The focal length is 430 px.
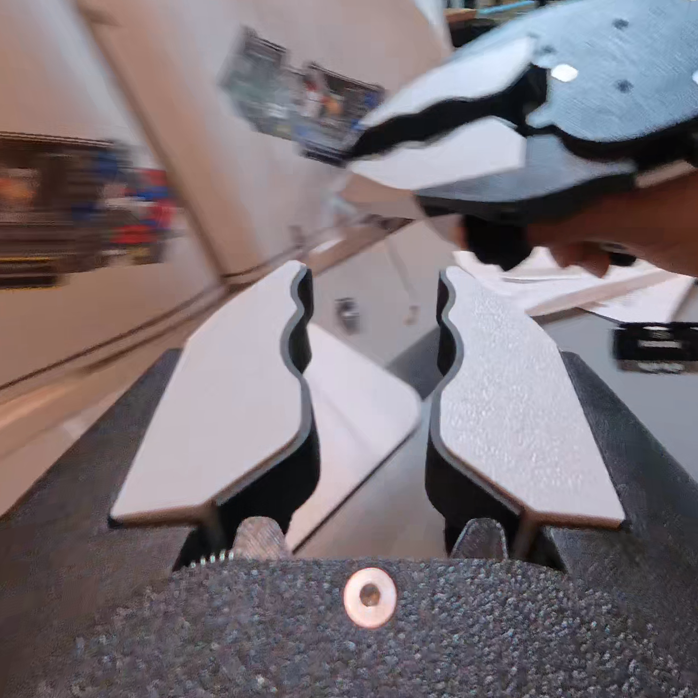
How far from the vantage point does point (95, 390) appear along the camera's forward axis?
154 millimetres

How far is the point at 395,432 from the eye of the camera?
31.2cm

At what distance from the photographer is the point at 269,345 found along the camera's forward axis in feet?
0.308

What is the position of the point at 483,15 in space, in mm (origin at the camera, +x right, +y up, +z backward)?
(719, 1783, -2052)

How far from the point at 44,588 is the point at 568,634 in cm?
6.2

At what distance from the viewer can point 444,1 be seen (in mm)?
3583

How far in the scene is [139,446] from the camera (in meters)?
0.075

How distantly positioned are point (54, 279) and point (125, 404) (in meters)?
0.077

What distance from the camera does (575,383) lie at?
82 mm

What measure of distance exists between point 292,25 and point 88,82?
0.321 ft

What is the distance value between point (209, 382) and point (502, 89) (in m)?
0.150

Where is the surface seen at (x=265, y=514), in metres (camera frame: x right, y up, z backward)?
(-0.013, -0.026, -0.074)

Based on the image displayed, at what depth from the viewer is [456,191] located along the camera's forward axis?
0.474 feet

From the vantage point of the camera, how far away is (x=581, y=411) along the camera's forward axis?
0.077 metres

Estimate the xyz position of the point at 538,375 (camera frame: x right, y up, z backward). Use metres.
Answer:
(0.038, -0.005, -0.085)

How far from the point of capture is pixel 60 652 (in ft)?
0.177

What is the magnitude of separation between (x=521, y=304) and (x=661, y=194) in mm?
248

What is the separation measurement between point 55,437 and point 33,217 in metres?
0.277
